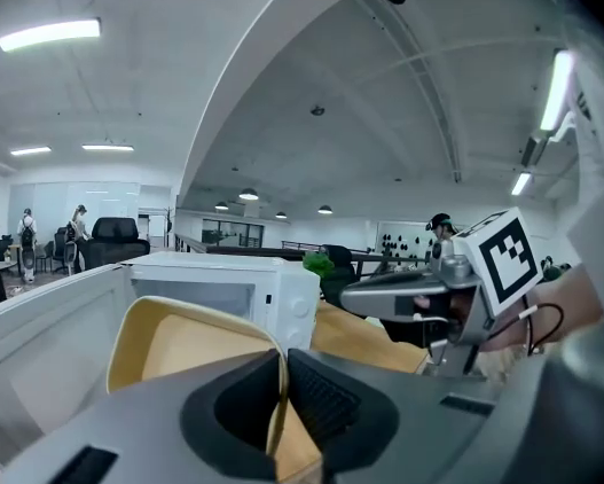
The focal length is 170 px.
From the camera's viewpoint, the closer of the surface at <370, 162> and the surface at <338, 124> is the surface at <338, 124>.
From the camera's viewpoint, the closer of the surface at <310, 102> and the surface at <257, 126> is the surface at <310, 102>.
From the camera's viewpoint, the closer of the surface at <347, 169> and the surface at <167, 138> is the surface at <167, 138>.
